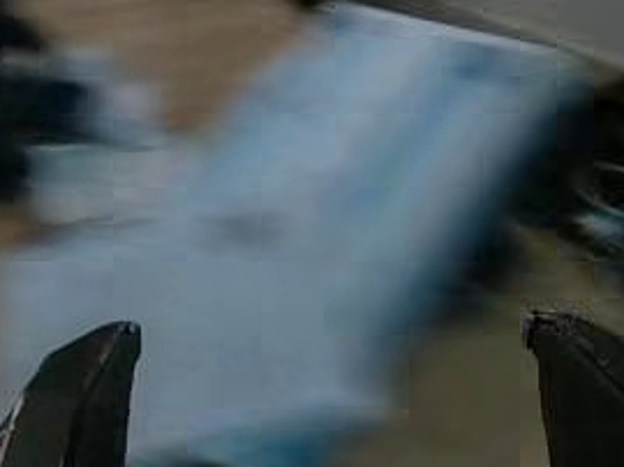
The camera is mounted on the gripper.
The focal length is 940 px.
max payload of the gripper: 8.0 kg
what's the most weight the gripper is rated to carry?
the gripper is rated for up to 8.0 kg.
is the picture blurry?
yes, most of it is badly smeared, as if the camera was moving.
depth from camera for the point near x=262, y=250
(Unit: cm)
About 33.0 centimeters
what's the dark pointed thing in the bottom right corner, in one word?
gripper
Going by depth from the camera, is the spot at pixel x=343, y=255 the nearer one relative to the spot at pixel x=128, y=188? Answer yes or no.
Yes
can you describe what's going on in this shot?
two dark pointed tips reach in from the bottom corners, and behind them is a large, pale bluish shape that's too blurred to make out. there's a brownish surface at the upper left and some dark clutter along the sides.
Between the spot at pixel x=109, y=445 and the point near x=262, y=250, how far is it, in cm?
About 23.6 centimeters
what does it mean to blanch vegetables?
boil briefly, then chill in ice water
